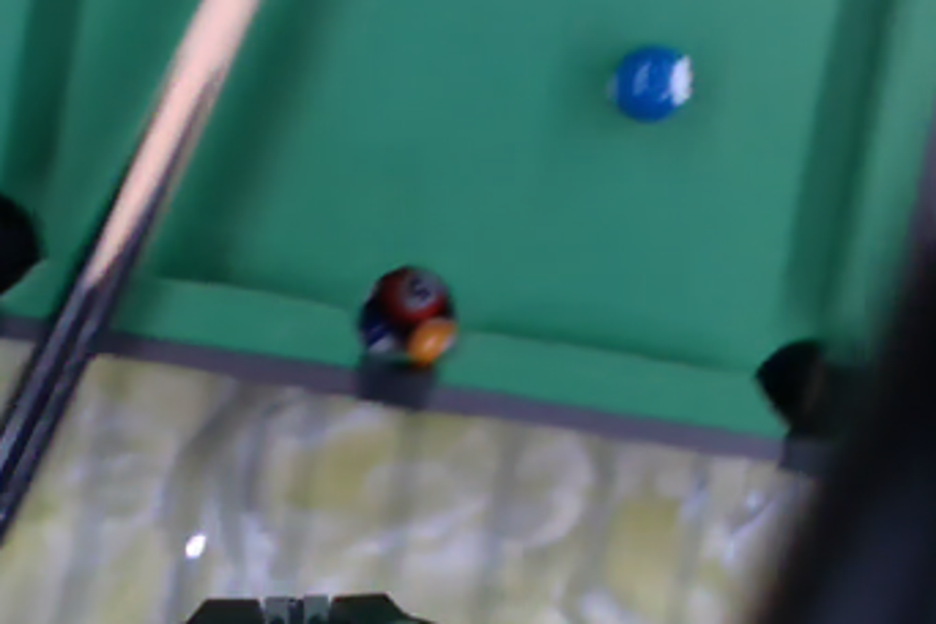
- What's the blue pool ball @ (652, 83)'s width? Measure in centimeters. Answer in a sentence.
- The real-world width of the blue pool ball @ (652, 83) is close to 2.5cm.
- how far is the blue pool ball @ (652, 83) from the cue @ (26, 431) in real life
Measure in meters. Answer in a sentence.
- The distance from the cue @ (26, 431) to the blue pool ball @ (652, 83) is 0.234m.
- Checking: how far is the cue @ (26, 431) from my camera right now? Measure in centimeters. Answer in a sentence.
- In this image, the depth of the cue @ (26, 431) is roughly 38.8cm.
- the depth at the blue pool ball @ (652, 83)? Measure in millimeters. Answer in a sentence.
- The blue pool ball @ (652, 83) is at a depth of 413mm.
